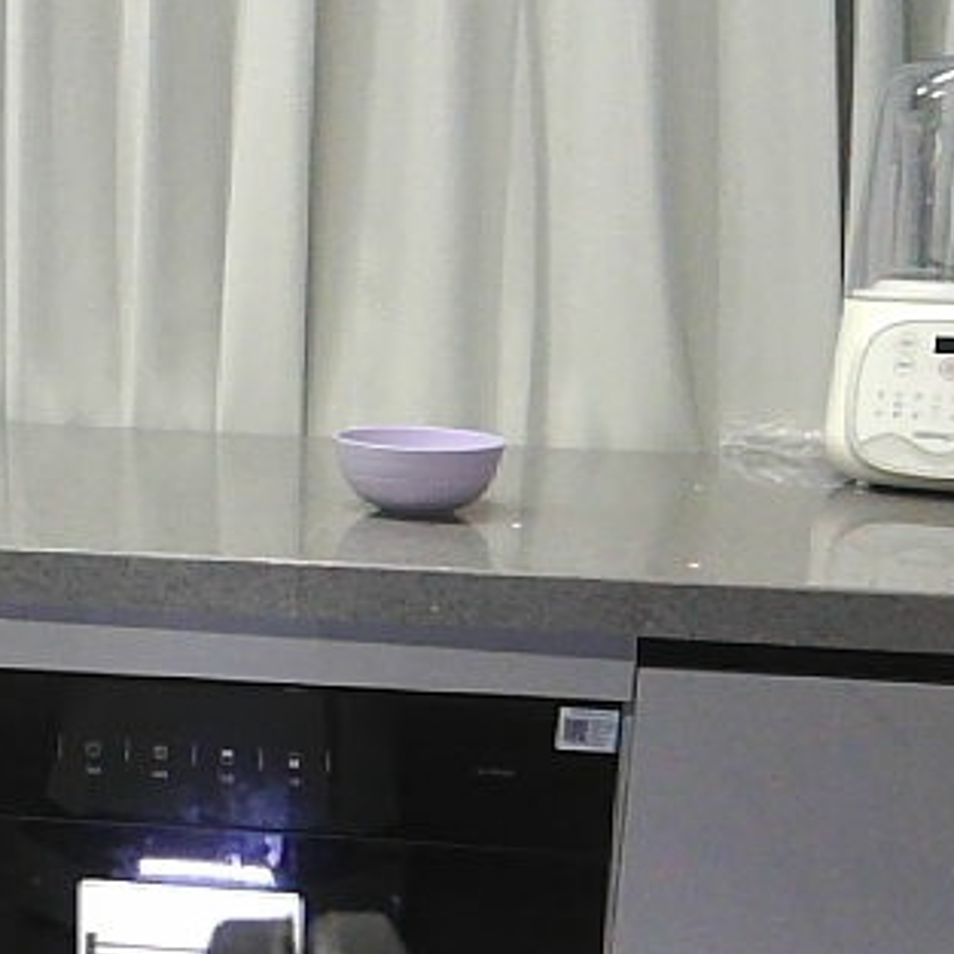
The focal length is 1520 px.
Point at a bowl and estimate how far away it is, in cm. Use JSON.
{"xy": [406, 467], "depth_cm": 112.0}
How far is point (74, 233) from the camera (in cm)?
159.2
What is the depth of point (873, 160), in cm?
145.3
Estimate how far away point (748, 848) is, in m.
1.037
